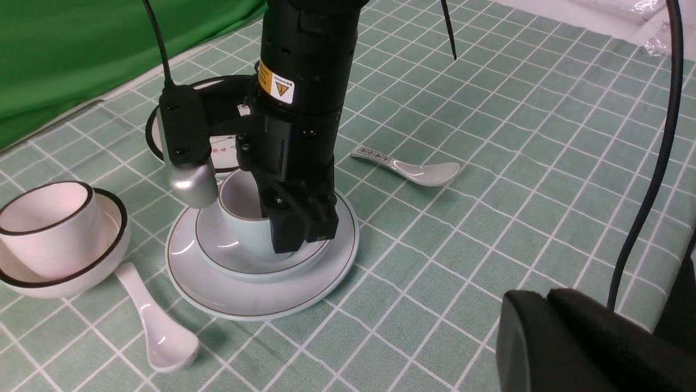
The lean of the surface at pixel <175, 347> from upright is 70 deg.
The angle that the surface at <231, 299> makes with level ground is 20 deg.
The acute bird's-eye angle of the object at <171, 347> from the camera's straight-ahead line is 45 deg.
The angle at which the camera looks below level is 46 deg.
